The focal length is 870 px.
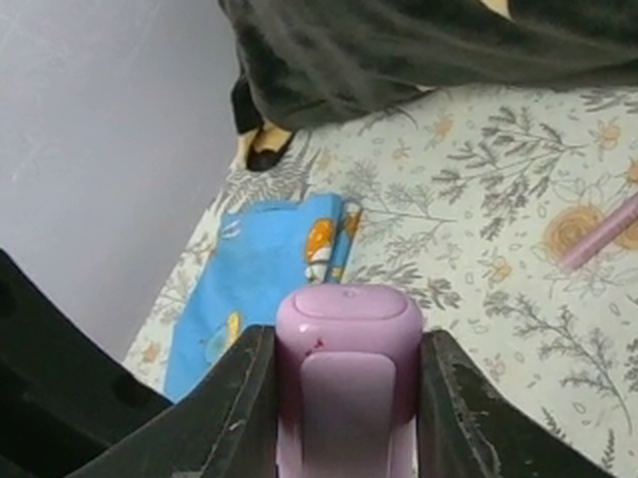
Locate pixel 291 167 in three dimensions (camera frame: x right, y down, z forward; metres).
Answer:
(-0.023, -0.061, 0.739)

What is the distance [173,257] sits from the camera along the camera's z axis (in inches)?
33.39

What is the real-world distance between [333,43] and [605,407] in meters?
0.29

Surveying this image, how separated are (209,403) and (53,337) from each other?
77 millimetres

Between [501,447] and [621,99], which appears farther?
[621,99]

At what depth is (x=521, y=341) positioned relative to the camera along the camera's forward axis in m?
0.51

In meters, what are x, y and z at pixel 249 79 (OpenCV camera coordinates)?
(-0.055, -0.129, 0.703)

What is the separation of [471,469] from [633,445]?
15.26 inches

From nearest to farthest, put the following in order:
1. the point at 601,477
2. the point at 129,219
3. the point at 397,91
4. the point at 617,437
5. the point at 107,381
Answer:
the point at 601,477 < the point at 107,381 < the point at 617,437 < the point at 397,91 < the point at 129,219

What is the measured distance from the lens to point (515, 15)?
482 millimetres

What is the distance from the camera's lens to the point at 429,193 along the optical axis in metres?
0.62

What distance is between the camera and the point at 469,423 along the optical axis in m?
0.10

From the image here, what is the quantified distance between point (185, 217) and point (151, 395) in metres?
0.67

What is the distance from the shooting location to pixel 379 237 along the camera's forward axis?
631mm

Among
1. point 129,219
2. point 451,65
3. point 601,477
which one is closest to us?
point 601,477

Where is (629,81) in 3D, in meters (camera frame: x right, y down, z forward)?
(0.197, -0.100, 0.540)

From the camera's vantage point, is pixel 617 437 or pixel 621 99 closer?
pixel 617 437

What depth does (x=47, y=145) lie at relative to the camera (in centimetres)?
75.0

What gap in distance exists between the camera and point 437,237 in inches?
23.33

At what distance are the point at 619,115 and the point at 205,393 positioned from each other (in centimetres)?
48.2

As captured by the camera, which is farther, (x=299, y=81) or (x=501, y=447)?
(x=299, y=81)

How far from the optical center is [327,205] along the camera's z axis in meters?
0.64

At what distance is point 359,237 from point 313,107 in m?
0.12
